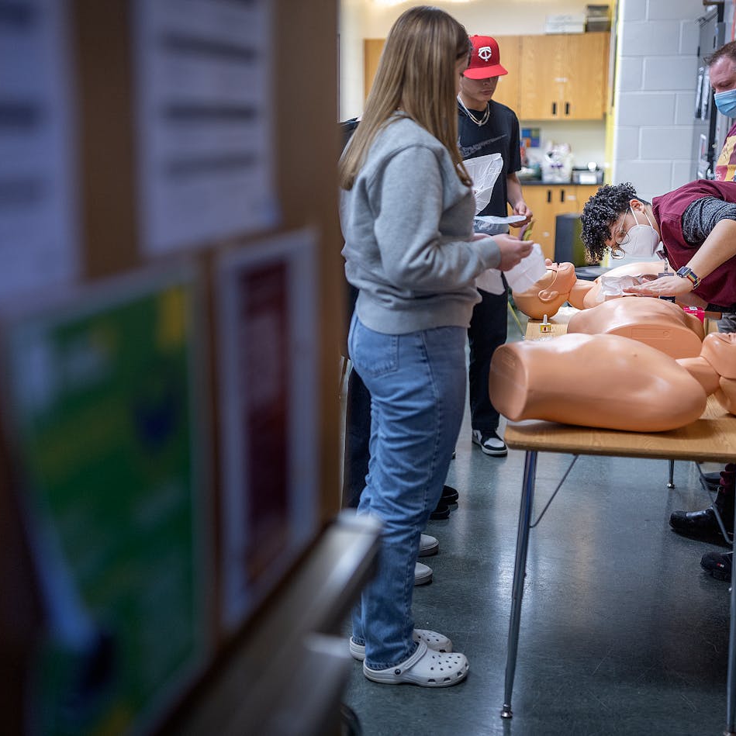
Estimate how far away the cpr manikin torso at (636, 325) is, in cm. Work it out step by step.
Edge pixels: (570, 319), (701, 350)
Physical size: about 35.3 cm
Apparent size = sqrt((701 - 570)^2 + (350 - 319)^2) = 135 px
Focal length: about 890 px
Depth = focal length * physical size / apparent size = 890 * 35.3 / 135 = 232.7 cm
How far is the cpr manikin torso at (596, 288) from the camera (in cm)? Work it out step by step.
Edge pixels: (568, 299), (666, 266)
Physical size: about 32.6 cm
Apparent size = sqrt((666 - 568)^2 + (299 - 266)^2) = 103 px
Depth = focal length * physical size / apparent size = 890 * 32.6 / 103 = 281.7 cm
